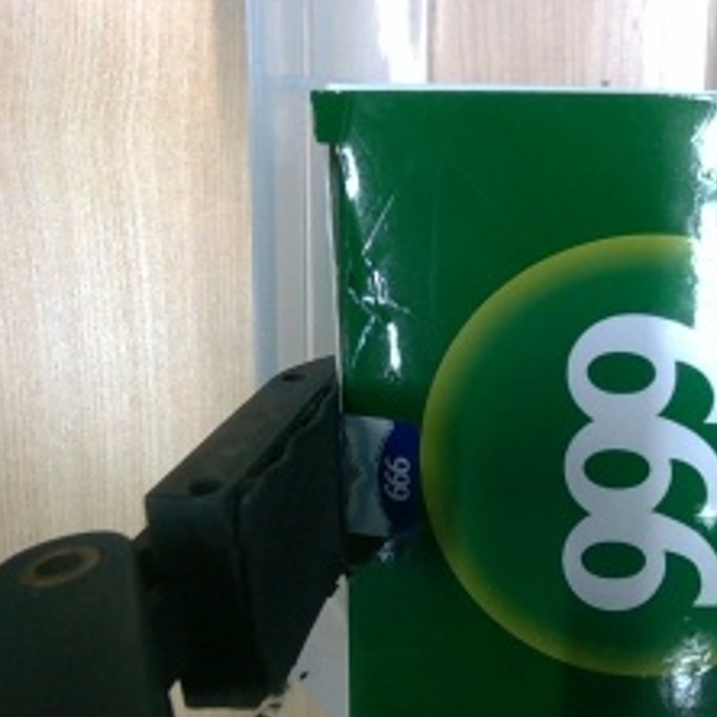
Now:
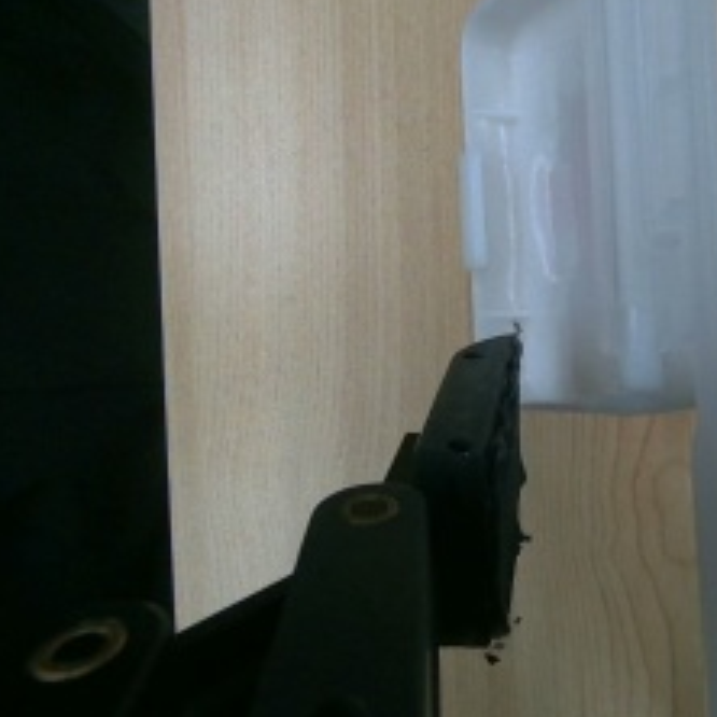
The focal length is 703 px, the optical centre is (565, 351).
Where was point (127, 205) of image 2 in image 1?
out of view
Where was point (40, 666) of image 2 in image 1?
on the gripper
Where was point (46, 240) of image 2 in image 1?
out of view
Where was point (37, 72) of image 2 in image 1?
out of view
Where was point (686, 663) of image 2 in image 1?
hidden
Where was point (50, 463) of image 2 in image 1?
out of view
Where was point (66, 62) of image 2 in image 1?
out of view
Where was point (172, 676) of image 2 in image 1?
on the gripper
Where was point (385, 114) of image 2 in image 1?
out of view
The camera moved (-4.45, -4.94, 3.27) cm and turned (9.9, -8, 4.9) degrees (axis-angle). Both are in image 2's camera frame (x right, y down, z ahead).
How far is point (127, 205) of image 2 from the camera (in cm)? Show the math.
Same point in image 1: out of view, so can't triangulate
Depth ≈ 21.7 cm
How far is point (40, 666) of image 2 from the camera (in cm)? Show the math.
Same point in image 1: it moves with the camera, so can't triangulate
Depth ≈ 5.5 cm
